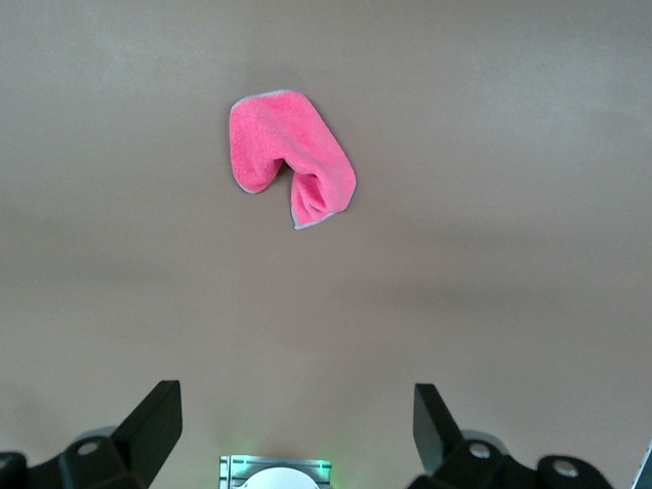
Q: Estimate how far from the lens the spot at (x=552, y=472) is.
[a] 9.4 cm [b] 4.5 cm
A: [a]
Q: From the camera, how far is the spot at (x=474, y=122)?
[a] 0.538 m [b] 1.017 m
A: [a]
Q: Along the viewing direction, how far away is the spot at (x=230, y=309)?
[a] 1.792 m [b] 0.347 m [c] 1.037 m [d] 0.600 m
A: [d]
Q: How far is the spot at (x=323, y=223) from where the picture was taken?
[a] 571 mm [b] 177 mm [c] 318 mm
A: [a]
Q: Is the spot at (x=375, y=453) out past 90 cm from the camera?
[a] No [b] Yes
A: [a]
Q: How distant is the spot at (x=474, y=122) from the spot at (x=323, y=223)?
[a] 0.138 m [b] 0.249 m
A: [b]
